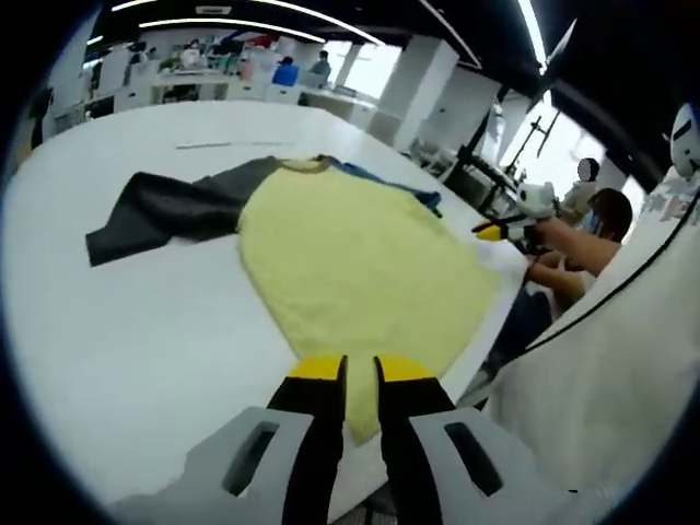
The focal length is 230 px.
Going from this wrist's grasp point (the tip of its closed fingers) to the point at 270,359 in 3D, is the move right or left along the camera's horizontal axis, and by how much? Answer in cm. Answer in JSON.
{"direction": "left", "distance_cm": 6.5}

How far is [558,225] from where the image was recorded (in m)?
0.34

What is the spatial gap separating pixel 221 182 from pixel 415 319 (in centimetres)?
31.2

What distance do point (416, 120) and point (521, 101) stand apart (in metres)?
2.15

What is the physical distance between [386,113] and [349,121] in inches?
31.38

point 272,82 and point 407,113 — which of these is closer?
point 272,82

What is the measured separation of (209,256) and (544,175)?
4.37 meters

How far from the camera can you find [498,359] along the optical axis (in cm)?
77.0

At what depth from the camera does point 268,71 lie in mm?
1588

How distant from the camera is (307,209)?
1.009 ft

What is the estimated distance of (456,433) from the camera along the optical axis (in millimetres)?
55

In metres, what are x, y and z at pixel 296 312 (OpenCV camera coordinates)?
(-0.054, 0.046, 0.194)

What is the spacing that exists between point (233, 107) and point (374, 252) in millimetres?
777

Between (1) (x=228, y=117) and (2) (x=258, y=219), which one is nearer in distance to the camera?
(2) (x=258, y=219)

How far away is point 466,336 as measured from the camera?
0.25 metres

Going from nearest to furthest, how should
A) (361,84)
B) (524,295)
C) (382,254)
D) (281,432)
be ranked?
(281,432) < (382,254) < (524,295) < (361,84)

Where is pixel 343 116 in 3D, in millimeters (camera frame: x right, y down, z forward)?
(-198, -1822, 2567)

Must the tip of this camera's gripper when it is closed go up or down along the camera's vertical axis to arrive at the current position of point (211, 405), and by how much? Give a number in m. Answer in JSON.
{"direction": "down", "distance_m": 0.052}

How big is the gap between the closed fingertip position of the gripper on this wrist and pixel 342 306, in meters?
0.09

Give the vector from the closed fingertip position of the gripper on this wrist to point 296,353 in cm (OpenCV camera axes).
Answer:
(-4.7, 2.4, 4.3)

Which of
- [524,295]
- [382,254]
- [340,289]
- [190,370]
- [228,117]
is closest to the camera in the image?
[190,370]

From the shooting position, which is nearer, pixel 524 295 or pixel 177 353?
pixel 177 353

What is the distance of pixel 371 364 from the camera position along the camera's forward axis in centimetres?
18.2

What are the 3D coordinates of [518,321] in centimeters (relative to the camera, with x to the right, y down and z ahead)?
(62.2, 24.1, 72.9)

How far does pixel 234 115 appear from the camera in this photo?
546 millimetres

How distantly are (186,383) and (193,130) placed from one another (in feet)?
1.81

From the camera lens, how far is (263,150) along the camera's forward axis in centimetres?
40.9
